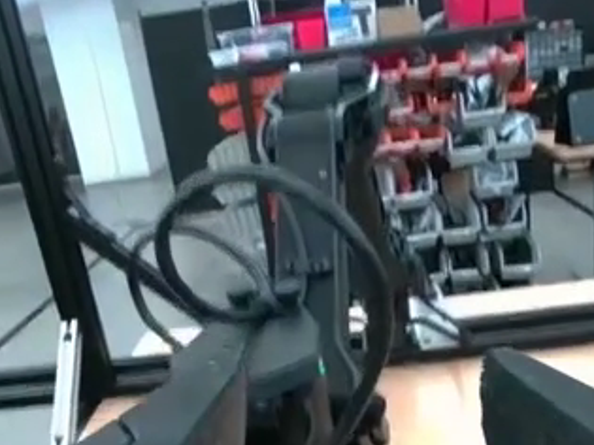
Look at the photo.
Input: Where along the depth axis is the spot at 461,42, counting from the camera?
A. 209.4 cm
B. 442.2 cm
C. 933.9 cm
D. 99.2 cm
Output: A
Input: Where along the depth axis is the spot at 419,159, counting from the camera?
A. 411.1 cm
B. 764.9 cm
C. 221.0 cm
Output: C
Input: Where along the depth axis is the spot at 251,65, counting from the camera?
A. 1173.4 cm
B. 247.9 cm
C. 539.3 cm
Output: B
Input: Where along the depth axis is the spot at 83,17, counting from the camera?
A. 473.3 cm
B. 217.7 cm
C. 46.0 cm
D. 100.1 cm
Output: A
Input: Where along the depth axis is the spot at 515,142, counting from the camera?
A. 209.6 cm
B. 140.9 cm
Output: A
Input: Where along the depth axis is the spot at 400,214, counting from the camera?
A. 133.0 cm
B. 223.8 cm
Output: B
